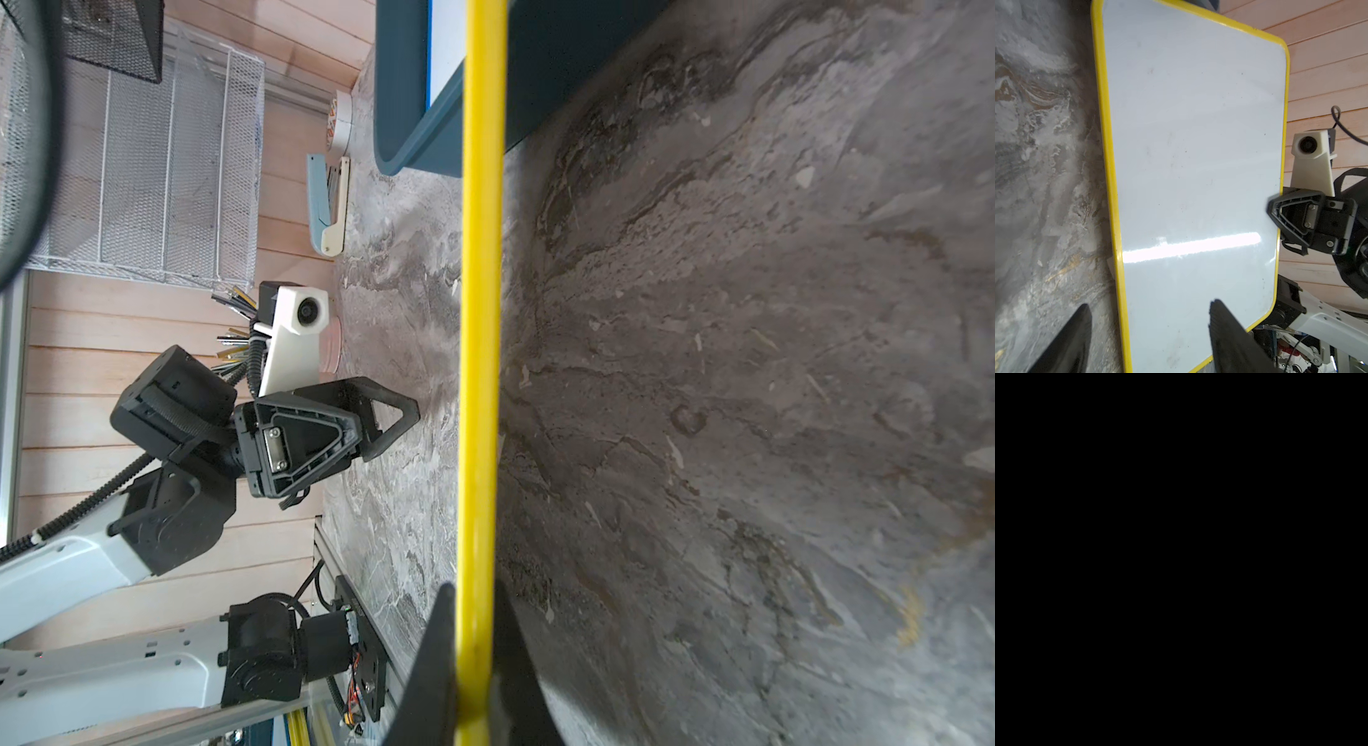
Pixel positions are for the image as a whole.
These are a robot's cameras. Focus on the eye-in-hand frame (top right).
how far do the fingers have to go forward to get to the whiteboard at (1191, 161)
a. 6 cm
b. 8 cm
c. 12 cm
b.
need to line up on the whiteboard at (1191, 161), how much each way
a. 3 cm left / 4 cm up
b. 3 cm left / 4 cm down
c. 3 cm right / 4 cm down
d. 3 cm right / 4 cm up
d.
